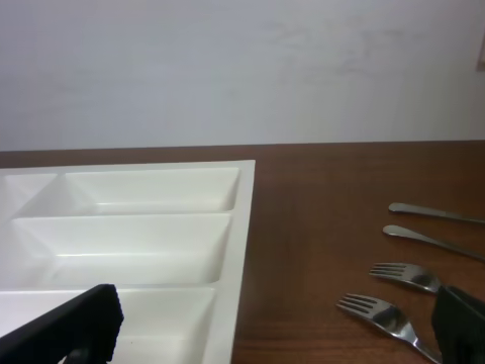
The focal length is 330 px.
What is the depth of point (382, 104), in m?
0.588
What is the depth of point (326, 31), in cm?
53.7
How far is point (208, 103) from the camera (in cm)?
59.2
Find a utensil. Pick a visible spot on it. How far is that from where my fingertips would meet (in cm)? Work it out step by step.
Where the fingertips would meet: at (272, 301), depth ≈ 9.5 cm
Utensil: at (367, 307), depth ≈ 28.7 cm
Ahead = object depth - fingertip depth = 28.7 - 9.5 = 19.2 cm
Right of the fingertips ≈ 8.3 cm
Down from the fingertips ≈ 7.7 cm
Total distance = √(ahead² + right² + down²) = √(19.2² + 8.3² + 7.7²) = 22.3 cm
